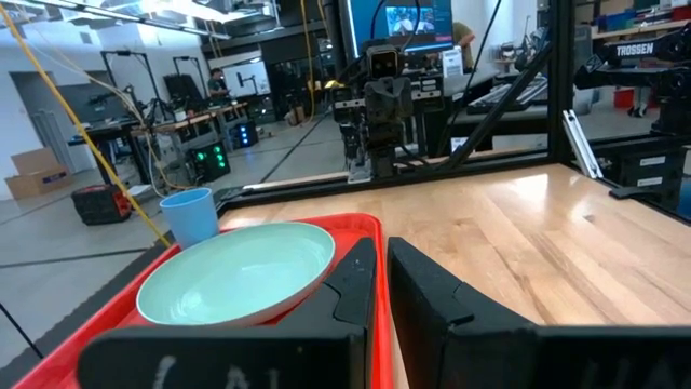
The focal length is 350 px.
How far from the camera would you say pixel column 330, row 223 is (metres)? Roughly is fine. Just the number. 0.6
How far is pixel column 73, row 305 from me, looking through this camera (metres)? Roughly is fine. Just the number. 2.2
Please compute the straight-line distance between pixel column 511, row 298 and pixel column 40, row 296. In metres, please. Roughly is fine. Just the number. 3.2
does pixel column 35, row 224 sit further than 3 m away from the lens
Reply YES or NO. YES
please estimate depth for pixel column 511, row 298
In metres, please. Roughly is fine. Just the number. 0.4
Quick one: pixel column 443, row 198 nearer the lens than pixel column 40, row 296? Reply YES or NO. YES
